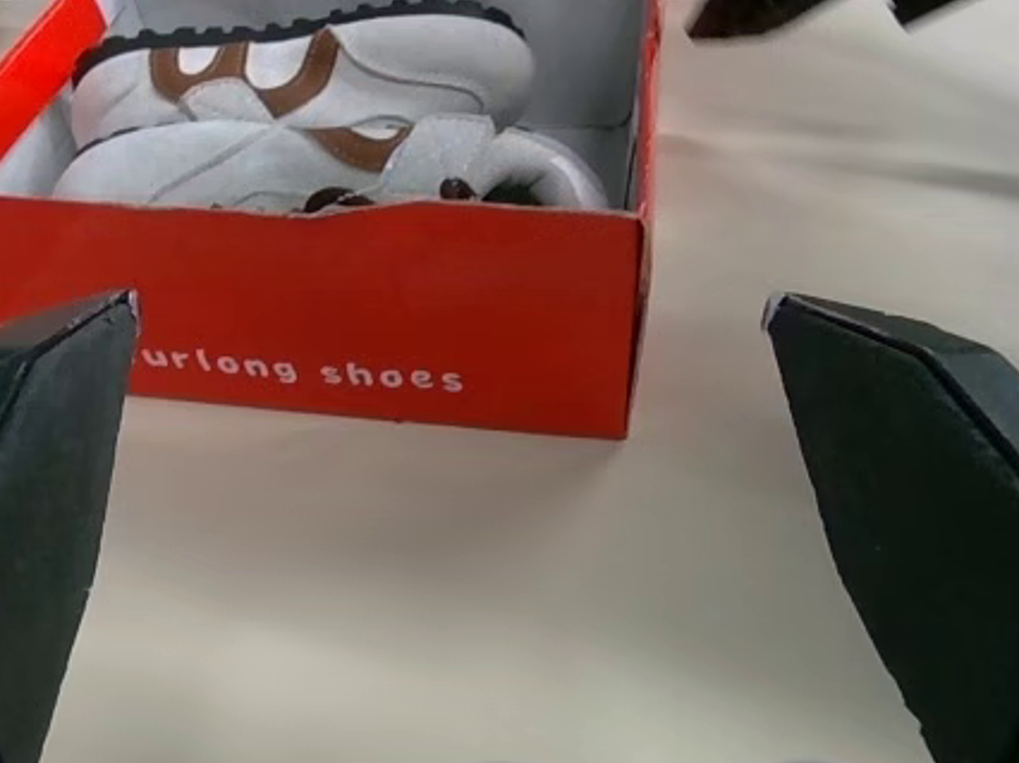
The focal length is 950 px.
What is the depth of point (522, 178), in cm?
24.2
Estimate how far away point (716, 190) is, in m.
0.323
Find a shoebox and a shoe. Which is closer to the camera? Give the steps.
Shoebox: at (481, 314), depth ~ 22.8 cm
Shoe: at (407, 60), depth ~ 30.6 cm
Comparison: 22.8 < 30.6
Closer: shoebox
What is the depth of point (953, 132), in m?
0.330
